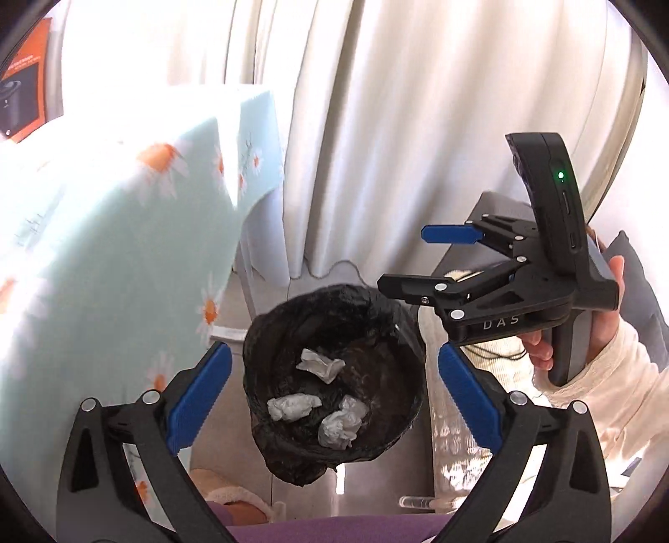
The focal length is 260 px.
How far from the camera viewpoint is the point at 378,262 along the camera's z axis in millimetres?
972

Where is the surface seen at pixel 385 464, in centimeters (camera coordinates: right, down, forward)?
(14.9, 56.0, 58.3)

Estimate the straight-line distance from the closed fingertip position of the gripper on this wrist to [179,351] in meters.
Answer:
0.11

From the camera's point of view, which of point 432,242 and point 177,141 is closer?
point 177,141

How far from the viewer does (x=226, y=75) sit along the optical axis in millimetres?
465

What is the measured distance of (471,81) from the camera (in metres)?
0.49

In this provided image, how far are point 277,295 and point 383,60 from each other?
84.9 cm

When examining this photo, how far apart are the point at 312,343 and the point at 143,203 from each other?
1.310 ft

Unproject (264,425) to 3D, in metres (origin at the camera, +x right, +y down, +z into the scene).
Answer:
(-0.076, 0.169, 0.239)

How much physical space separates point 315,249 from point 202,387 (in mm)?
885

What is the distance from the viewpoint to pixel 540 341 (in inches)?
5.50

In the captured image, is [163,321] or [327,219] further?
[327,219]

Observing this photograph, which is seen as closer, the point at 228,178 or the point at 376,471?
the point at 228,178

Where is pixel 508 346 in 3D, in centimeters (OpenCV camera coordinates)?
(39.2, 16.7, 46.3)

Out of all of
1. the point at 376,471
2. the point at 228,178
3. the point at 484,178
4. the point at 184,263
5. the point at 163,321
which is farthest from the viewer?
the point at 484,178

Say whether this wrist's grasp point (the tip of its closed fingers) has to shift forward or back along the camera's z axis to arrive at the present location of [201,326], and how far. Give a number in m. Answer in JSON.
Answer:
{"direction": "forward", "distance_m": 0.062}

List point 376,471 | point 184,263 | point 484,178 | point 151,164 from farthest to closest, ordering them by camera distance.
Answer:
point 484,178
point 376,471
point 184,263
point 151,164

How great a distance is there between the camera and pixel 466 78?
0.48 metres

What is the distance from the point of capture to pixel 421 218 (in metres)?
0.84

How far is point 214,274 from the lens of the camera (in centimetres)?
22.0

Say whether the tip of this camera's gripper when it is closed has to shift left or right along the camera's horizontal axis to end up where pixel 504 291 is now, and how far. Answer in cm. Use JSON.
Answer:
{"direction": "right", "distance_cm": 8.9}

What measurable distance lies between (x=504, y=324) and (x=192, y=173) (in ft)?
0.67

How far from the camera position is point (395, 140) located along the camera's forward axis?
68.8 centimetres

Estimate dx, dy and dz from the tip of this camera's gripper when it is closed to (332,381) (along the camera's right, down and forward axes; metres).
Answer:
(-0.003, 0.167, 0.313)

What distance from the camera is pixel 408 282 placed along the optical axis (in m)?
0.16

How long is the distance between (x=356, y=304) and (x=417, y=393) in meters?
0.15

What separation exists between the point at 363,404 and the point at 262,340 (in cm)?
22.0
